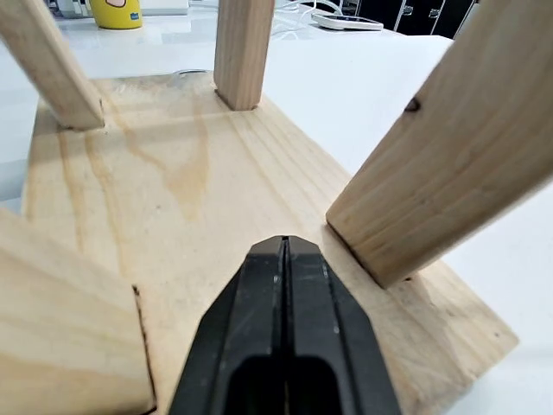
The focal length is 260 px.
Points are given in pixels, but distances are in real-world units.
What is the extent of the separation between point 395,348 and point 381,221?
0.142ft

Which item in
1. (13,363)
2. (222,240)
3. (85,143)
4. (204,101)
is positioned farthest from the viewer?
(204,101)

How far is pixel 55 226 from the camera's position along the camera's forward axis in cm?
10.9

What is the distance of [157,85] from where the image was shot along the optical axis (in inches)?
8.40

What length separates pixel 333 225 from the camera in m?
0.121

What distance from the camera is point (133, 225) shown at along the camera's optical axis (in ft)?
0.371

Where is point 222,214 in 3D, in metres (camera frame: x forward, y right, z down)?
(0.123, -0.028, -0.005)

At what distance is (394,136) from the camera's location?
0.092 metres

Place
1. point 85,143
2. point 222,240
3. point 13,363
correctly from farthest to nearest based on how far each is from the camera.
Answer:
point 85,143, point 222,240, point 13,363

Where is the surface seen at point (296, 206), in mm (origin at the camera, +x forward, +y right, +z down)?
(132, 8, -10)

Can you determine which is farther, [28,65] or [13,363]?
[28,65]

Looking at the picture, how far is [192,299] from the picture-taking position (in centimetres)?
9.3

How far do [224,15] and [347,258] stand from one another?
7.63 inches

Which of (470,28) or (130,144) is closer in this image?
(470,28)

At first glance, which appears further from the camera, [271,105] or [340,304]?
[271,105]

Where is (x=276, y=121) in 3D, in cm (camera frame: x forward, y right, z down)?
(19.2, -0.4, -7.7)

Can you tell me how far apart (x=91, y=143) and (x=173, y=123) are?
0.049 m

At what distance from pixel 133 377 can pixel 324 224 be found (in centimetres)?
9.1

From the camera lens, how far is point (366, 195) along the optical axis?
4.04 inches

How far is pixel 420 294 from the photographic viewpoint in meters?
0.099

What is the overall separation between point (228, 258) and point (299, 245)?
0.037 meters

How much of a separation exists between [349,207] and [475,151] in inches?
1.84

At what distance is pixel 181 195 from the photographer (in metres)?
0.128
